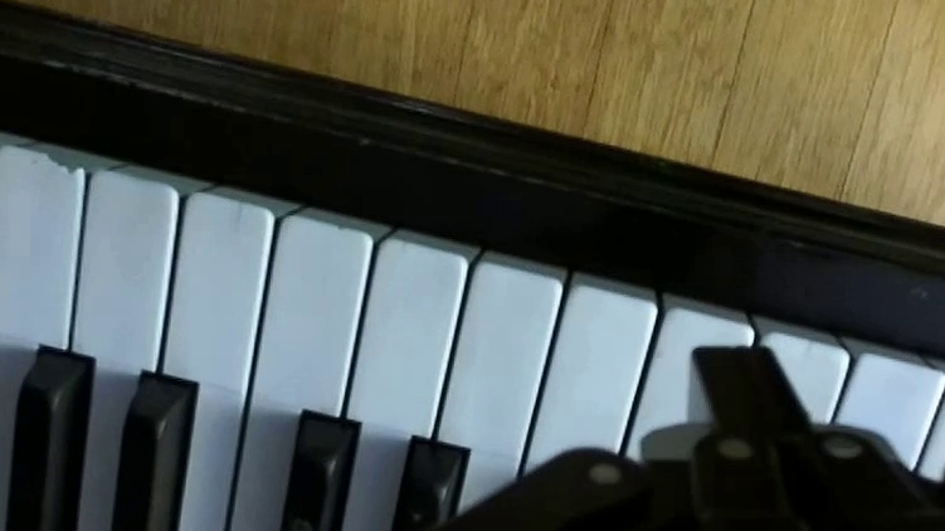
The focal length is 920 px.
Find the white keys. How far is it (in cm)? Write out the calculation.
Position in the image: (497, 344)
Endpoints: (451, 376), (537, 396)
Apparent span = √((537 − 451)² + (396 − 376)²) = 88 px
Actual span ≈ 2.2 cm
Depth = focal length × actual span / apparent span = 920 × 2.2 / 88 = 23.0 cm
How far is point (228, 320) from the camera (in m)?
0.229
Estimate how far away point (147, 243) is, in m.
0.225
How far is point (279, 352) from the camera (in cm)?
23.1
